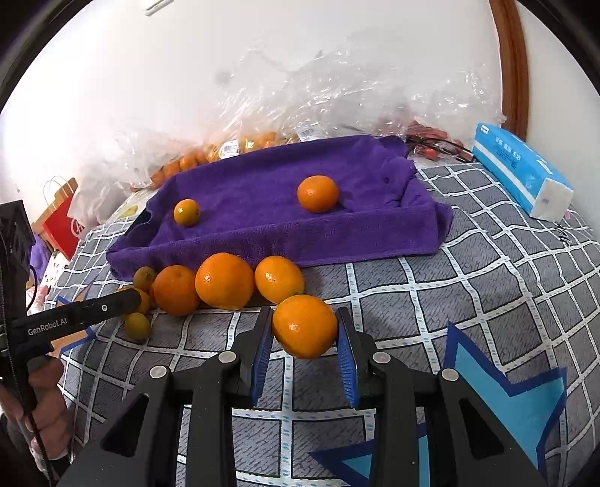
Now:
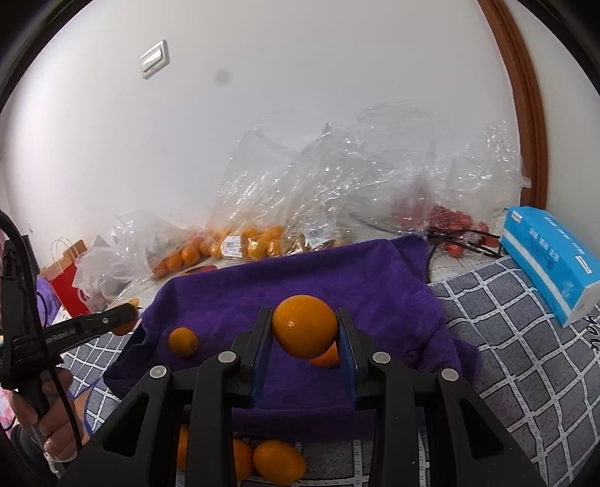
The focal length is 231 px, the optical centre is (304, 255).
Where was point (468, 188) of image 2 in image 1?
[445, 112]
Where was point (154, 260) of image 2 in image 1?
[152, 169]
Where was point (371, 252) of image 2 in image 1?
[355, 143]
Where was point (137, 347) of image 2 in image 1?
[142, 226]
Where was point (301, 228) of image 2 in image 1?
[294, 128]
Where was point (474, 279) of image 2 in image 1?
[446, 170]
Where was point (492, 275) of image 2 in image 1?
[462, 169]
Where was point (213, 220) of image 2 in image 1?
[211, 130]
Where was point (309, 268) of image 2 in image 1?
[301, 155]
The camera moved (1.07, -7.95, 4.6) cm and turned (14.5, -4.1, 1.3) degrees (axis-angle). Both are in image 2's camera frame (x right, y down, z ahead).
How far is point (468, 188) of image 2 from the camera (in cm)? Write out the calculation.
Same point in image 1: (445, 112)
Lens distortion: too large to triangulate
Depth by eye ≈ 29.6 cm
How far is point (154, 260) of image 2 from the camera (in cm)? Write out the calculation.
Same point in image 1: (152, 169)
Lens distortion: too large to triangulate
Depth by eye ≈ 39.0 cm
